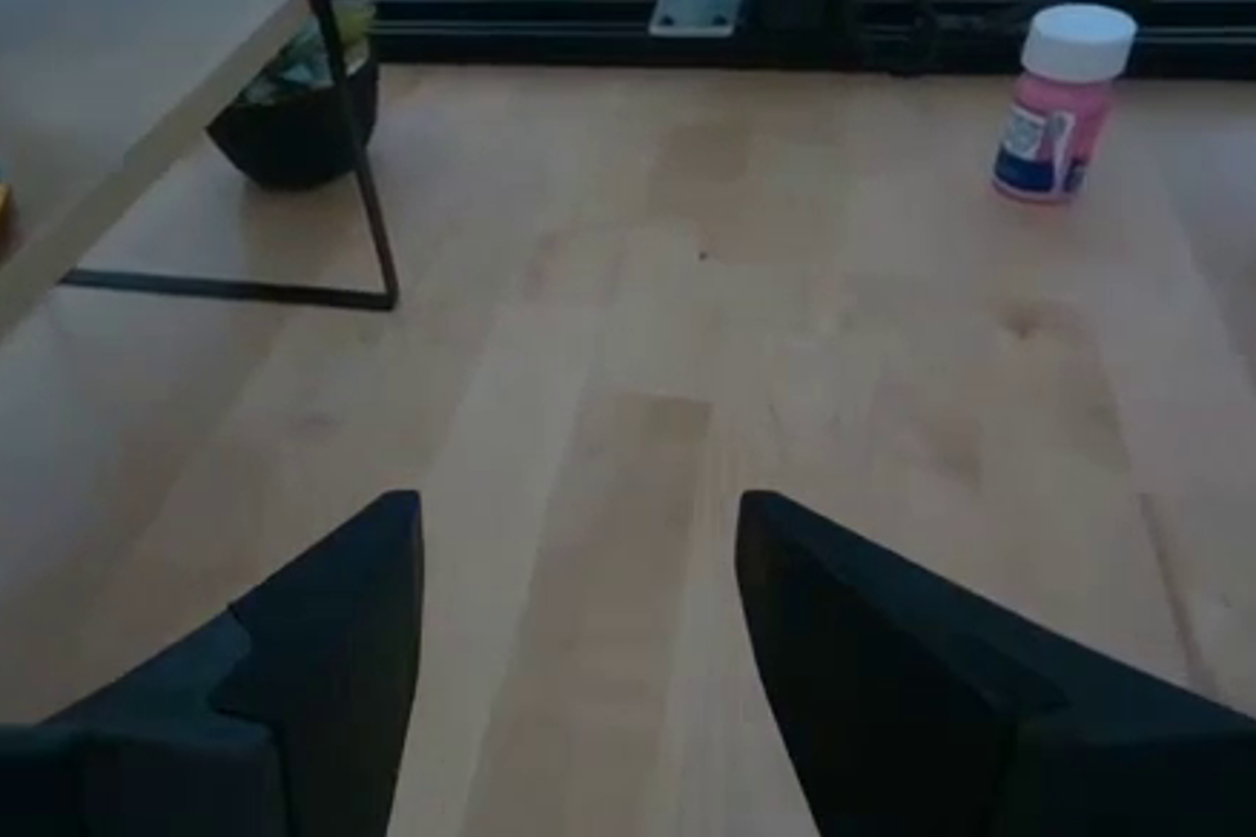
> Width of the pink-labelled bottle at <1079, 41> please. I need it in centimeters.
The pink-labelled bottle at <1079, 41> is roughly 3.9 cm across.
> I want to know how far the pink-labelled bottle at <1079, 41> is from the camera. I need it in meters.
In this image, the depth of the pink-labelled bottle at <1079, 41> is roughly 0.374 m.
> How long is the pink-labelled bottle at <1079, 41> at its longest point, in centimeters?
At its longest, the pink-labelled bottle at <1079, 41> measures roughly 8.2 cm.
